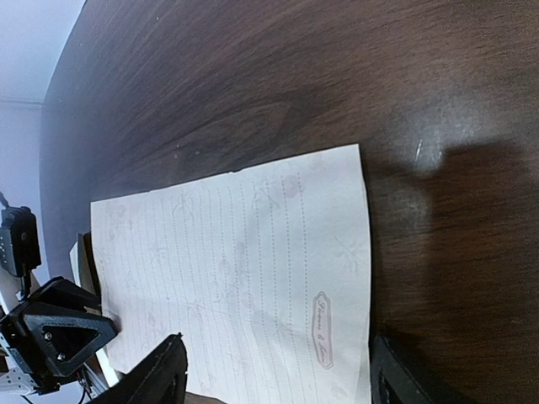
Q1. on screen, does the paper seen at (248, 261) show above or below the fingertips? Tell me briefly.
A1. In the frame, the paper seen at (248, 261) is above the fingertips.

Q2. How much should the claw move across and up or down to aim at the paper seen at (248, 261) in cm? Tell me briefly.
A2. Approximately 1.3 cm to the left and 1.0 cm up.

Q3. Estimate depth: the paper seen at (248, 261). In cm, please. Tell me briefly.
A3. That's 12.8 cm.

